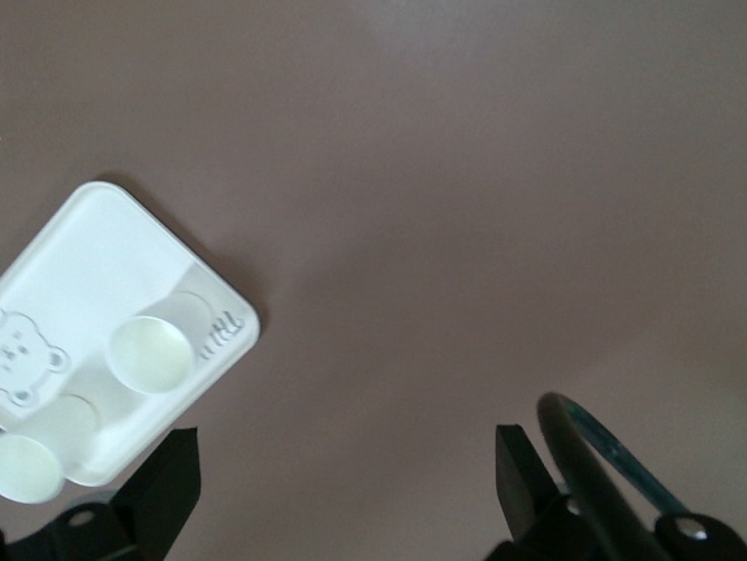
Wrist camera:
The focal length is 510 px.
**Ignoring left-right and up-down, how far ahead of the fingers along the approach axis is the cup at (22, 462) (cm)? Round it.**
I'd say 28 centimeters.

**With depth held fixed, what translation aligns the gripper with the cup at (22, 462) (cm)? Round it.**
Just 31 centimeters to the left and 17 centimeters down.

